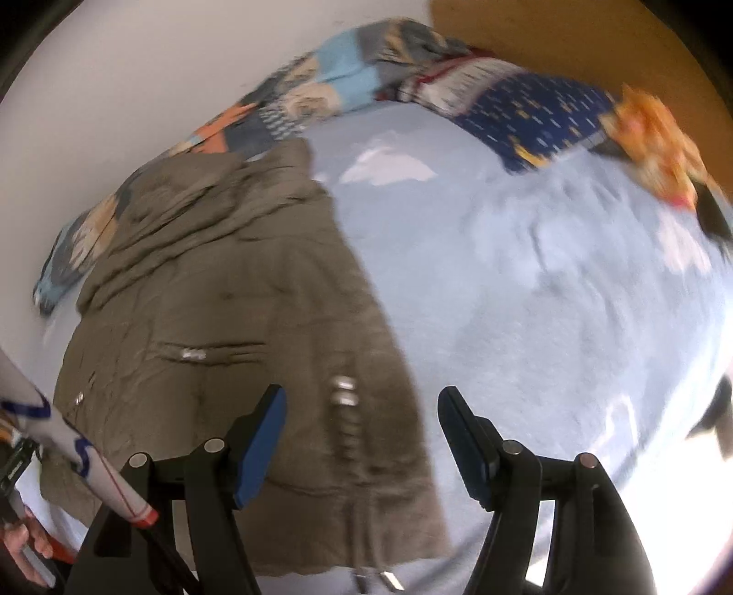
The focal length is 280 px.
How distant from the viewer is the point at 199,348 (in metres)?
0.195

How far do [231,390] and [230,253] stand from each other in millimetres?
154

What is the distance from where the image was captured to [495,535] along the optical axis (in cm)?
4.1

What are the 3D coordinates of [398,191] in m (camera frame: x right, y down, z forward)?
(0.044, -0.151, 0.315)

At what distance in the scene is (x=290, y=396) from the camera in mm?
153

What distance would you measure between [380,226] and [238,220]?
17.2 cm

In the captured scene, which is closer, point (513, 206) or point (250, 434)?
point (250, 434)

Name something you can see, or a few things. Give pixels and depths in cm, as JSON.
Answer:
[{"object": "zip", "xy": [346, 403], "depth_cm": 14.4}]

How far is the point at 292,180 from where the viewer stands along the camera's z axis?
32.7cm

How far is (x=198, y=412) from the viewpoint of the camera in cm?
16.3

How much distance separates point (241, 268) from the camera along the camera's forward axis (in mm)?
234

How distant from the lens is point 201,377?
0.590ft

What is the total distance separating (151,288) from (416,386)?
32.8cm

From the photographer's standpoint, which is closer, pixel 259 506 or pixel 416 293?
pixel 259 506

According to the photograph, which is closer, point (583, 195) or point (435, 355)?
point (435, 355)

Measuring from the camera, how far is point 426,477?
118mm

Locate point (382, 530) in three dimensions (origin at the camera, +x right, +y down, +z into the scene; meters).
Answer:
(0.010, 0.103, 0.106)
